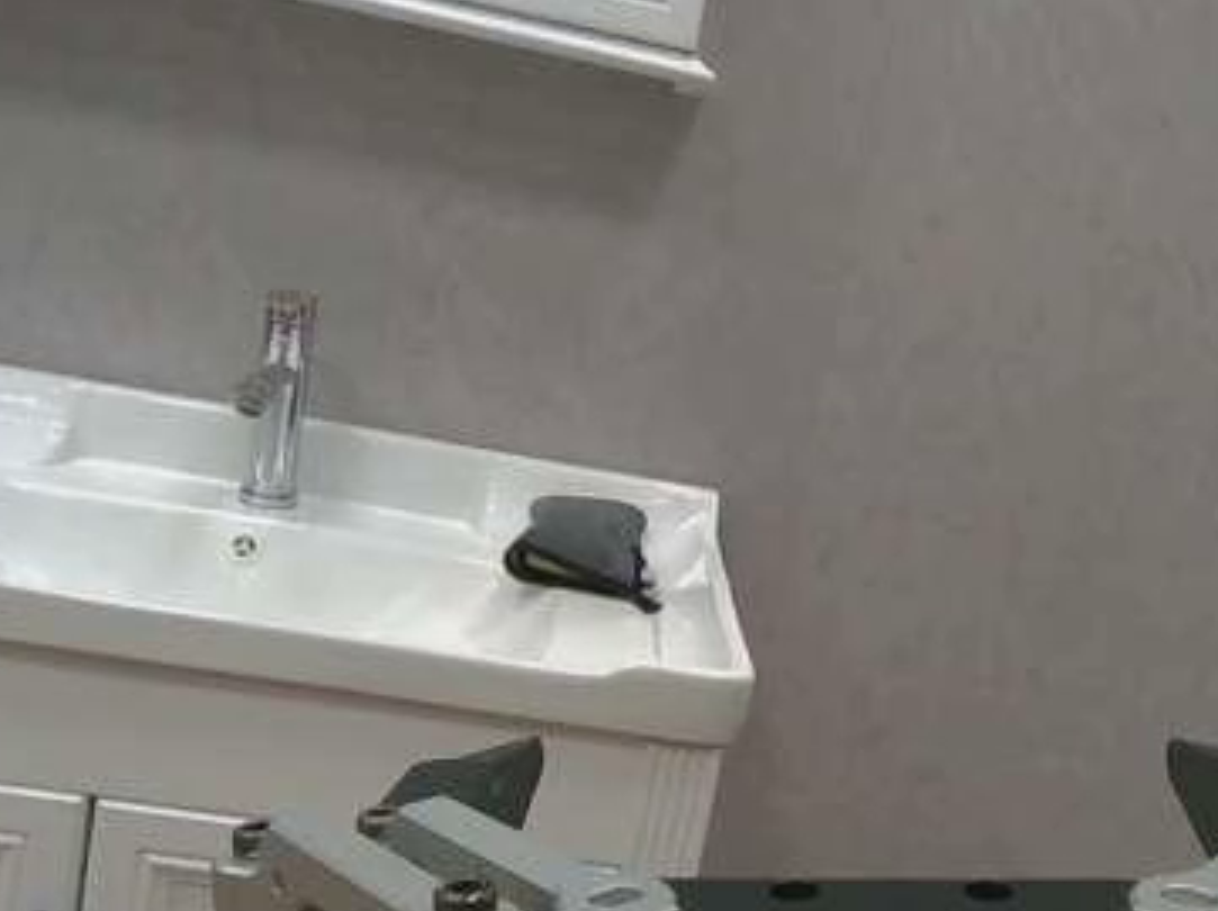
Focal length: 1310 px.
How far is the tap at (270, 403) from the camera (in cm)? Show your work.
True span: about 18.9 cm
Edge pixels: (260, 508), (282, 293)
Apparent span = sqrt((282 - 260)^2 + (508 - 293)^2) = 216 px
Distance = focal length * true span / apparent span = 1310 * 18.9 / 216 = 114.6 cm
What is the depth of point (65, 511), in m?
1.067
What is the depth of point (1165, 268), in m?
1.263
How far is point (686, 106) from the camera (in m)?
1.192
